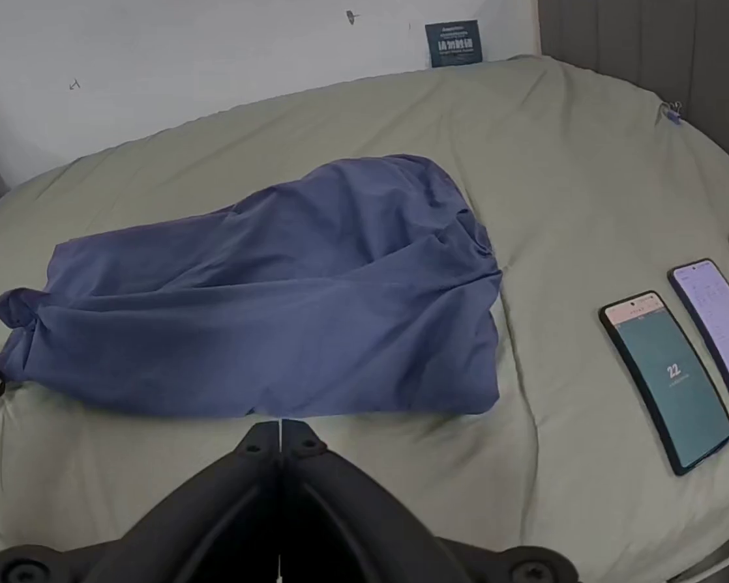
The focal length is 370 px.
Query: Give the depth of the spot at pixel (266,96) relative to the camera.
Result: 104.5 centimeters from the camera.
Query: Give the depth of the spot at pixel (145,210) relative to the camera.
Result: 53.9 centimeters from the camera.
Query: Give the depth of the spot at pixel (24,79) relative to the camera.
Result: 79.3 centimeters from the camera.
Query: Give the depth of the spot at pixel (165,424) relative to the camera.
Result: 26.7 centimeters from the camera.
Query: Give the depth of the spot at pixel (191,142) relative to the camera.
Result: 77.1 centimeters from the camera.
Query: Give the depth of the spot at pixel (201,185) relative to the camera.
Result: 56.9 centimeters from the camera.
